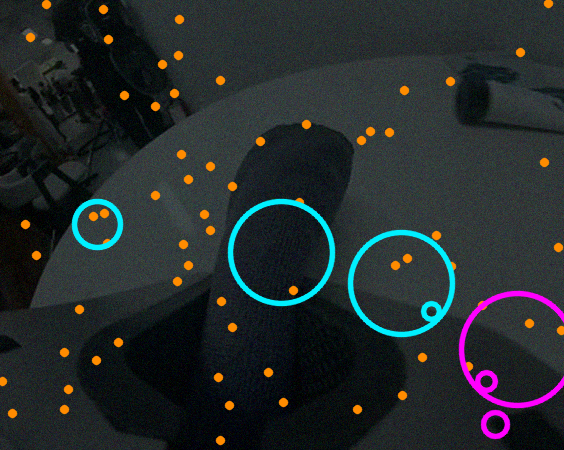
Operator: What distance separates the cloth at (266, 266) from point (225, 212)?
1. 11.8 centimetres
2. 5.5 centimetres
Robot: 1.
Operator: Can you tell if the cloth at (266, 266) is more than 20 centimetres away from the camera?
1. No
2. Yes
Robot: 1.
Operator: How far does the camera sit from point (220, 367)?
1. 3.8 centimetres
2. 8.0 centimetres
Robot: 2.
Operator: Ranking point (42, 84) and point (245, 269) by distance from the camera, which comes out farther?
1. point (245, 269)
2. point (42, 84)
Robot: 2.
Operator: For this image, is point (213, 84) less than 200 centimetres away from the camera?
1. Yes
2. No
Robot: 1.
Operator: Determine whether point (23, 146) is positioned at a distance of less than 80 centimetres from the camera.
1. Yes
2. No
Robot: 2.
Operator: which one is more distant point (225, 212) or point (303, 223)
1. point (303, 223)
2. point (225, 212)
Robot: 2.
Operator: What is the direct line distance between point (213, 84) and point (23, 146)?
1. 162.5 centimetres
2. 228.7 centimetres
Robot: 1.
